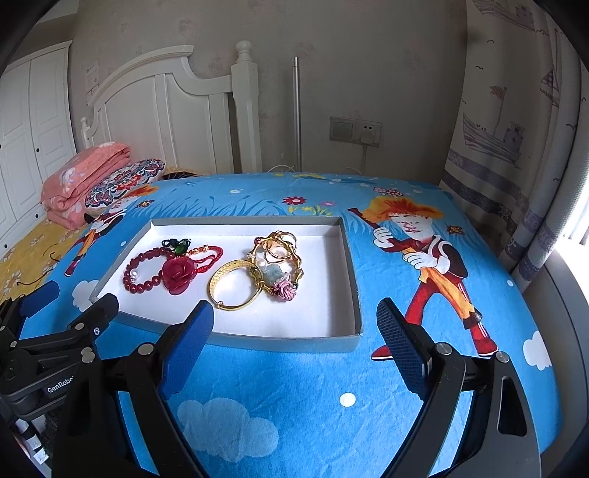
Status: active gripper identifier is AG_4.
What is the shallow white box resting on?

The shallow white box is resting on a surface covered with a blue, cartoon-patterned cloth.

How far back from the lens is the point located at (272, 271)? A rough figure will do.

~23 cm

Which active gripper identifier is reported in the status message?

The reported active gripper identifier is AG_4.

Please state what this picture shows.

The picture shows a shallow white box of bracelets and other ornaments on a blue patterned cloth, with black and blue gripper parts in the foreground.

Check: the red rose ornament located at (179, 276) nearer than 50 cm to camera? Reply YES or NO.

YES

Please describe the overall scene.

The scene is a bedroom in which a surface covered with a blue cartoon-patterned cloth holds a shallow white box of jewellery. Behind it are a white headboard, folded pink bedding, a white wardrobe and a grey wall with a socket, while a patterned curtain hangs on the right. Black gripper parts with blue pads extend into the foreground.

